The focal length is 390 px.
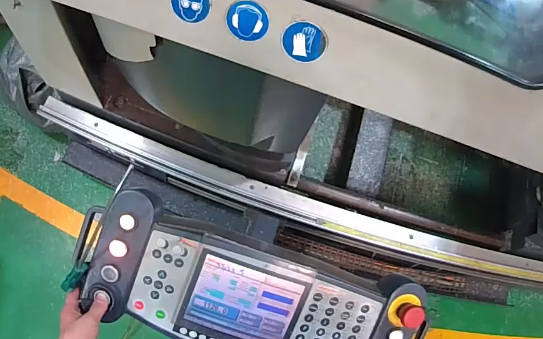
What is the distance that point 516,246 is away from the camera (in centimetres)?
116.0

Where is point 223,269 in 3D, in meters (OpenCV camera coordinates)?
(-0.072, 0.156, 0.578)

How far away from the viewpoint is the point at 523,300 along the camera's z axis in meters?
1.64

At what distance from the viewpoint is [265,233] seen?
97.7 centimetres

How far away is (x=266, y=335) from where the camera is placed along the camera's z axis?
58.1 cm

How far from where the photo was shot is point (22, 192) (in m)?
1.48

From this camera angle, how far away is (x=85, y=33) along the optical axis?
985mm

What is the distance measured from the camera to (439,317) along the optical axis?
1541 mm

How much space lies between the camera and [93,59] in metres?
1.08

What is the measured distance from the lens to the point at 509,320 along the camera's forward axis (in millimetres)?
1609

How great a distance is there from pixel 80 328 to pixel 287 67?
1.531 ft

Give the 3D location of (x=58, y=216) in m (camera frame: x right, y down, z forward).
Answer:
(-0.891, 0.236, 1.452)

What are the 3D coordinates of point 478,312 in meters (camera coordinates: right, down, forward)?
(0.970, 0.735, 1.571)
